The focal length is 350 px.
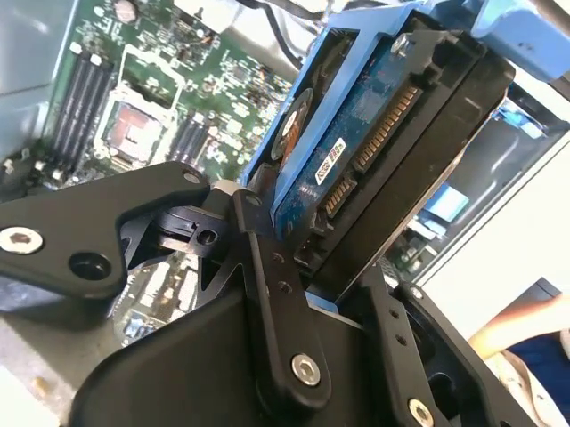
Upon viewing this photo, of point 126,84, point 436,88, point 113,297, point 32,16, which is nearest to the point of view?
point 113,297

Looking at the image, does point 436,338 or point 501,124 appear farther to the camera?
point 501,124

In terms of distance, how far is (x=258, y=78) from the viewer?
39.0 cm

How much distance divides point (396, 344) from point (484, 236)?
0.50m

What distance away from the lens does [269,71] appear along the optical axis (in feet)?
1.27

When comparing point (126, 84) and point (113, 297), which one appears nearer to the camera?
point (113, 297)

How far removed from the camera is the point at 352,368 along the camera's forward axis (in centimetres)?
8.2

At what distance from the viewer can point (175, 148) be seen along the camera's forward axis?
1.388ft

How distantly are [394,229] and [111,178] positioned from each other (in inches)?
3.05

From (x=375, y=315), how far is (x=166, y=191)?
66 millimetres

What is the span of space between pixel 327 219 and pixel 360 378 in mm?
45

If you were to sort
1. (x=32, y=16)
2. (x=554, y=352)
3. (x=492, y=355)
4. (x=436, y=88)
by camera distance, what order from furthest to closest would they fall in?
(x=554, y=352)
(x=492, y=355)
(x=32, y=16)
(x=436, y=88)

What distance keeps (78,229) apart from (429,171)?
0.08m

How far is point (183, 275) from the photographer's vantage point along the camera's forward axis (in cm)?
48.7

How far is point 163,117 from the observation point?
15.94 inches

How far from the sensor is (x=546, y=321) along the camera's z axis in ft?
2.63

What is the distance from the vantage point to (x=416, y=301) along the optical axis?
11.5 cm

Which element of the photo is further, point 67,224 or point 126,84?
point 126,84

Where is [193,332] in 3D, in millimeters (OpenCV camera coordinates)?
(-18, 24, 70)

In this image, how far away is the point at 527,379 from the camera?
826 millimetres

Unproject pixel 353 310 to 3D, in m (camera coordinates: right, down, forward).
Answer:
(0.021, 0.030, 0.107)

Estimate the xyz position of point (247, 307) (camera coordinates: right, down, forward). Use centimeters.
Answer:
(-0.9, 2.2, 8.2)
